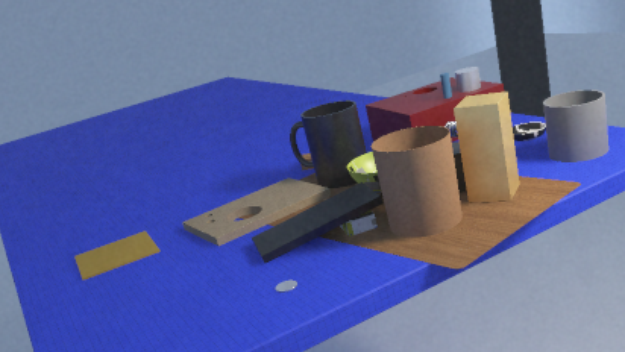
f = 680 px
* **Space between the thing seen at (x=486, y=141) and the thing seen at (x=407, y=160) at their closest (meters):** 0.020m
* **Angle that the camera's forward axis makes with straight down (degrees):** 73°
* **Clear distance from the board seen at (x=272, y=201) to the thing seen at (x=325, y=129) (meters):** 0.014m
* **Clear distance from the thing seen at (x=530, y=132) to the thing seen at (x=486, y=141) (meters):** 0.176m
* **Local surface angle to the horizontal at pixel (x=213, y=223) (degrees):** 0°
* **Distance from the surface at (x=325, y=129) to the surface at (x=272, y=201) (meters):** 0.130m
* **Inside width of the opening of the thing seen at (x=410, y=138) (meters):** 0.092m
